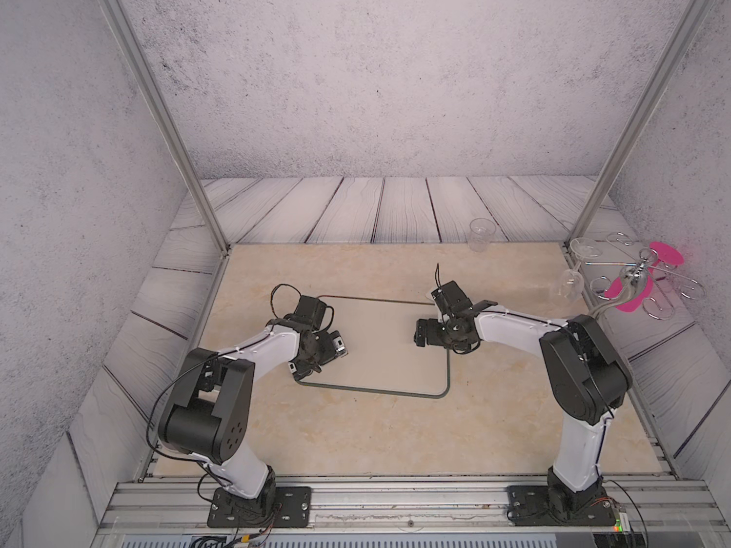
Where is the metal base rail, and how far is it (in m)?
(645, 503), 0.757 m
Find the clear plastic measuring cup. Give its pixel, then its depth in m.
(482, 229), 1.221 m
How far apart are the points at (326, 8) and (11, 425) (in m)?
0.922
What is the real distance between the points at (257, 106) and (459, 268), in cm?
74.2
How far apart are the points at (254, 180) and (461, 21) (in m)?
0.675
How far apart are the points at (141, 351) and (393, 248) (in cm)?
76.0
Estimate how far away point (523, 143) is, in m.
1.003
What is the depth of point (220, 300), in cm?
110.4
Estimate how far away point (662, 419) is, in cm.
88.8
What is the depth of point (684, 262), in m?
0.813
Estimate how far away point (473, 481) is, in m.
0.798
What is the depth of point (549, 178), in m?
1.085
